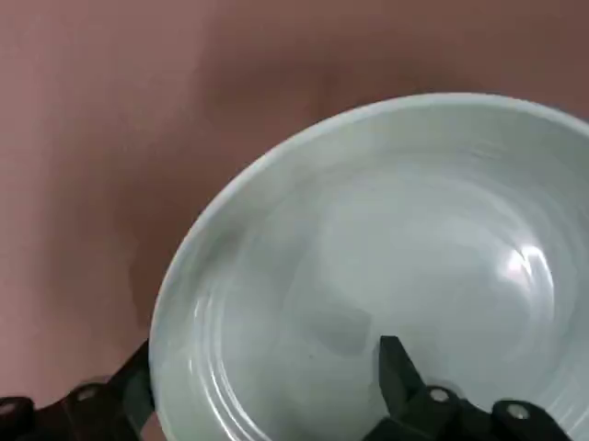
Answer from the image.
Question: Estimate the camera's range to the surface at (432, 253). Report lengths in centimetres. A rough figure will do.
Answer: It's roughly 14 centimetres from the lens.

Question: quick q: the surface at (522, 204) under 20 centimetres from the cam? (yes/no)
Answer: Yes.

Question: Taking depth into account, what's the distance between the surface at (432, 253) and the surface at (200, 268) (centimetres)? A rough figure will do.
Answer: Somewhere around 9 centimetres.

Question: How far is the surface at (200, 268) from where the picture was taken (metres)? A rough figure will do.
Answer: Close to 0.13 metres.

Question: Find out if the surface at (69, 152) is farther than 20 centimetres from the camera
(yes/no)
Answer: No.

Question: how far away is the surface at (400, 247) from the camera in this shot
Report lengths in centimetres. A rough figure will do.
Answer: It's 14 centimetres away.

